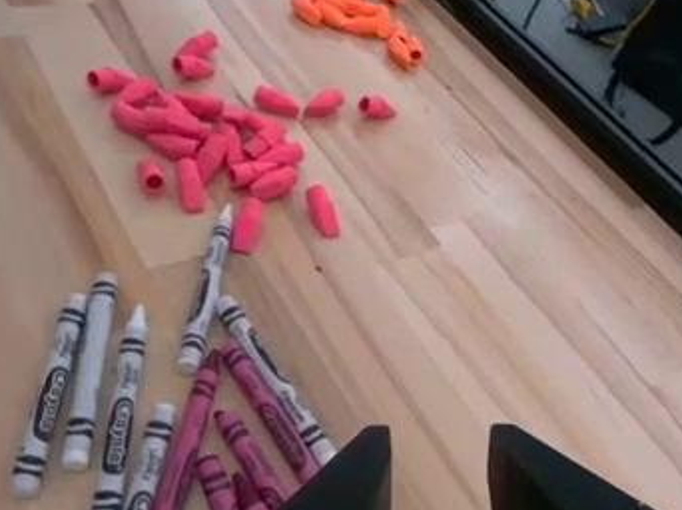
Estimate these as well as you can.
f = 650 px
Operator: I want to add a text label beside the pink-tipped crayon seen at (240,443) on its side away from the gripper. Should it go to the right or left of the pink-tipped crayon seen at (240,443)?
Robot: left
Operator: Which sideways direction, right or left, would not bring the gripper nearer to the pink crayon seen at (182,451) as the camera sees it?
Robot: right
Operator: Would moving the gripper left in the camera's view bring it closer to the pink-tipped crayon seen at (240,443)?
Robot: yes
